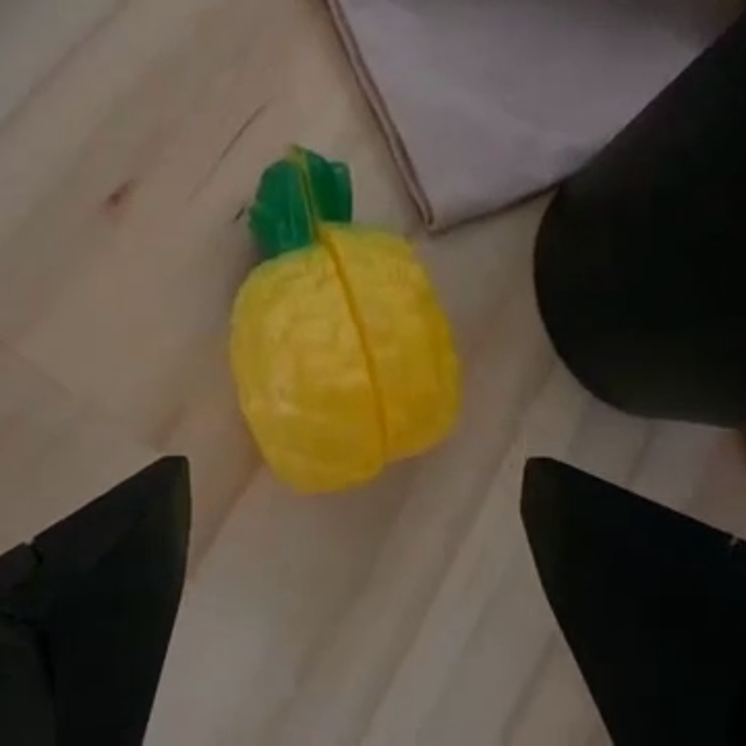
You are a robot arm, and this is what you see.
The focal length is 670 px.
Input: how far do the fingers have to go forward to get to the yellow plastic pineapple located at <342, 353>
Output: Estimated 2.4 cm.
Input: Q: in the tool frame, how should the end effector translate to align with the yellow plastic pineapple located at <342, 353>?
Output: Correction is 0.2 cm to the left and 1.7 cm up.
